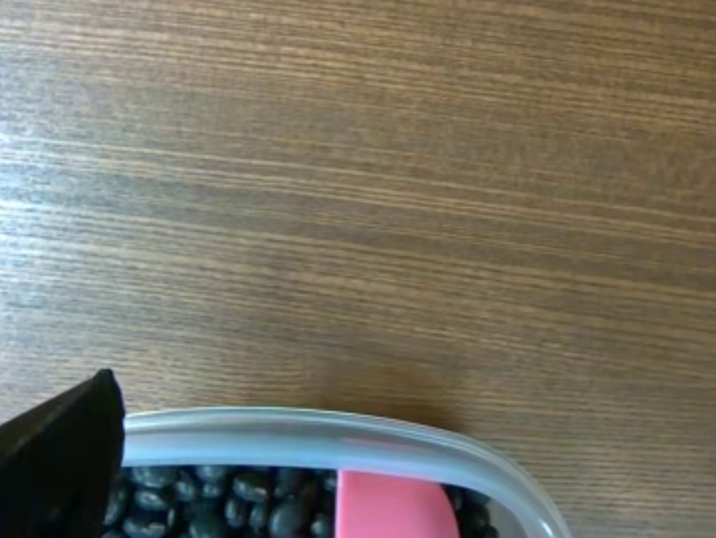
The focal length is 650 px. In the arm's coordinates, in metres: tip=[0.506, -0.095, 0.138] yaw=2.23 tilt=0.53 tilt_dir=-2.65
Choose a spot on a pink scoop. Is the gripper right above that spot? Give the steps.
Pink scoop: pixel (391, 507)
Spot straight below the gripper: (399, 308)
Gap right in the picture ≈ -0.004 m
Gap up in the picture ≈ -0.046 m
Picture right, in the arm's axes = (cos(yaw), sin(yaw)) = (cos(2.23), sin(2.23)) = (-0.612, 0.790)
Picture up, in the arm's axes = (-sin(yaw), cos(yaw)) = (-0.790, -0.612)
Move = gap right * picture right + gap up * picture up = -0.004 * (-0.612, 0.790) + (-0.046) * (-0.790, -0.612) = (0.039, 0.025) m
Target = tip + move = (0.506, -0.095) + (0.039, 0.025) = (0.545, -0.070) m
Distance to move = sqrt(0.039^2 + 0.025^2) = 0.046 m
Lined up (within 0.02 m)? 0.046 >= 0.02, so no
